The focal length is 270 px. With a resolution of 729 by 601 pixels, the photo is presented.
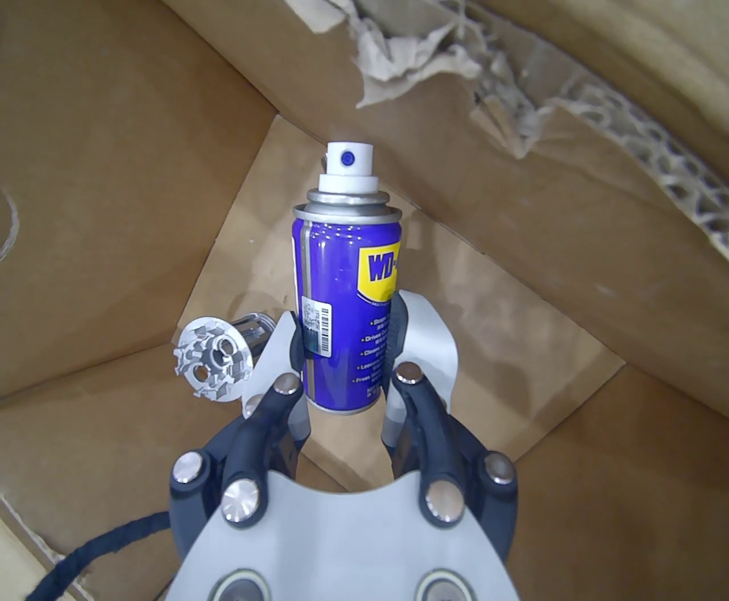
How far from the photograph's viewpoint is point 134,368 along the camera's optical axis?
21.1 centimetres

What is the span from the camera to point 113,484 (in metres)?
0.148

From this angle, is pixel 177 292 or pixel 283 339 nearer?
pixel 283 339

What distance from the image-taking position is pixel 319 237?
9.3cm

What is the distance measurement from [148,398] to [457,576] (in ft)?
0.762

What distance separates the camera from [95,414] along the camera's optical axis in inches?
6.67

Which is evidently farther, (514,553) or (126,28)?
(514,553)

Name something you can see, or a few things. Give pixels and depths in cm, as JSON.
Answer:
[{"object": "blue spray can", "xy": [341, 268], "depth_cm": 9.6}]

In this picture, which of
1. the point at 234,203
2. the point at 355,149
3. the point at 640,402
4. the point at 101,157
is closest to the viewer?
the point at 355,149

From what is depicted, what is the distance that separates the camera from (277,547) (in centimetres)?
5.1

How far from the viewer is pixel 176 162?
0.484ft

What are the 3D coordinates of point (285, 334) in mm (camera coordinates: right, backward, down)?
(-29, -107, 14)

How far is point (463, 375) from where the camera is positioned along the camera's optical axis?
19.3 centimetres

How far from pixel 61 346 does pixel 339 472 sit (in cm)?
21.6

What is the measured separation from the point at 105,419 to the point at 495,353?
0.261 m

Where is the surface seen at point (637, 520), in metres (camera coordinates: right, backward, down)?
(0.127, -0.111, 0.100)

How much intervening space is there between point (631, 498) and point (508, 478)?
12.2 cm

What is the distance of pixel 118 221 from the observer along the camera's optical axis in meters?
0.141
